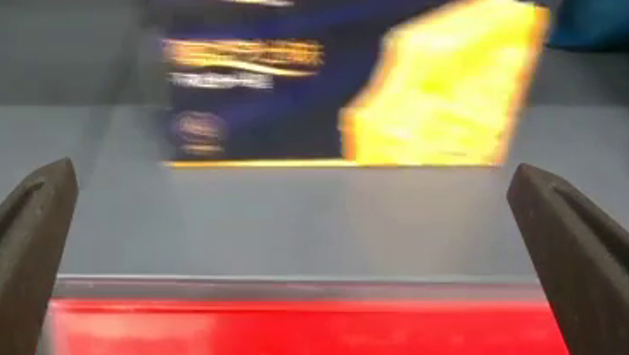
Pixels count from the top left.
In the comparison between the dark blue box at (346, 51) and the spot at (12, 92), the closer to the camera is the dark blue box at (346, 51).
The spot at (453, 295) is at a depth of 234 mm.
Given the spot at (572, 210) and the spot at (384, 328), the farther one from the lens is the spot at (384, 328).
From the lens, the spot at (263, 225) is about 257 mm away.
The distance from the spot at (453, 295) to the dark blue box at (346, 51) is 116 mm.
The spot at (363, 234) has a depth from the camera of 258 mm.
